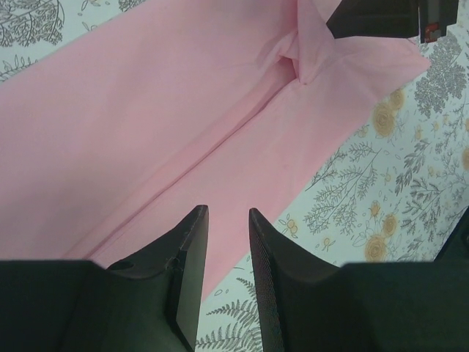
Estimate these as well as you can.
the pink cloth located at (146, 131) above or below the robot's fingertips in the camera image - above
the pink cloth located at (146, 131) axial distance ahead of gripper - 10.3 centimetres
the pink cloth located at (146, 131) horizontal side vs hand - left
